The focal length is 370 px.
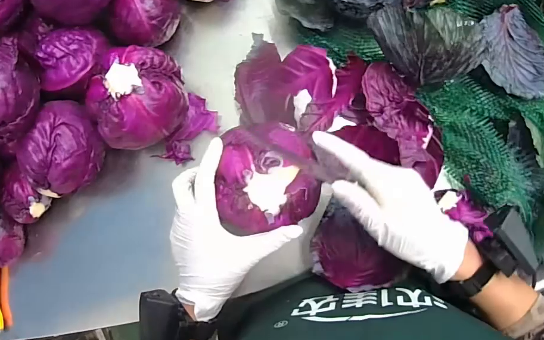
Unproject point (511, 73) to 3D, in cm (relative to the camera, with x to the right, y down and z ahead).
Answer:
(32.8, -13.1, 41.0)

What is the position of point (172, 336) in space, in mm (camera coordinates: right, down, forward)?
(-90, 151, 298)

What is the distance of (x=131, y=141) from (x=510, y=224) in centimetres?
39.4

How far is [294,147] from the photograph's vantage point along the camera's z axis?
1.122ft

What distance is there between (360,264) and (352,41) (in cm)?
27.8

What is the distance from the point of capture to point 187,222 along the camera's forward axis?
34.7 cm

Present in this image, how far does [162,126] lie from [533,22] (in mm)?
509

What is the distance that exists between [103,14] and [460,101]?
45.9 cm

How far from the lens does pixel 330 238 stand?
0.41m

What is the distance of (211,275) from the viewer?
0.34m

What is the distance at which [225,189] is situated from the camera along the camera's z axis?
34.0 cm

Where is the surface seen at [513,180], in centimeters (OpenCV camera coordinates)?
(28.5, 1.3, 36.3)

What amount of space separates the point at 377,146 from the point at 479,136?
127 mm

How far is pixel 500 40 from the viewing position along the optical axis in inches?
16.08

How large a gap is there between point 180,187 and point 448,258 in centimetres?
26.2

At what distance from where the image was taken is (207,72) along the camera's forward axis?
0.46 meters

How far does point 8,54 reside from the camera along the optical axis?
1.022 feet

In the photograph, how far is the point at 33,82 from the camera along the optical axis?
344 millimetres
